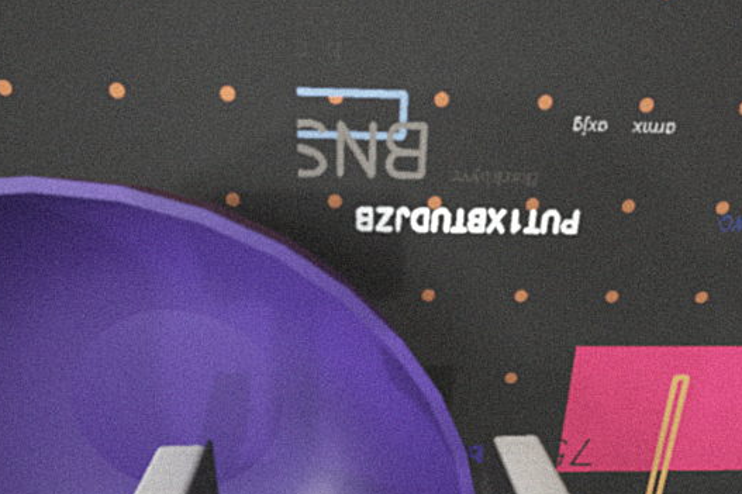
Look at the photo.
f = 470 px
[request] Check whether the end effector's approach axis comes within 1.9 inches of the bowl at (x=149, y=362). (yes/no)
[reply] no
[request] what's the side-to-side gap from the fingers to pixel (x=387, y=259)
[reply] 0.6 inches right
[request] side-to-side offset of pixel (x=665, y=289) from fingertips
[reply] 4.7 inches right
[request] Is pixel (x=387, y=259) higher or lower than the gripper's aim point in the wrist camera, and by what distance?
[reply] 1.0 inches up
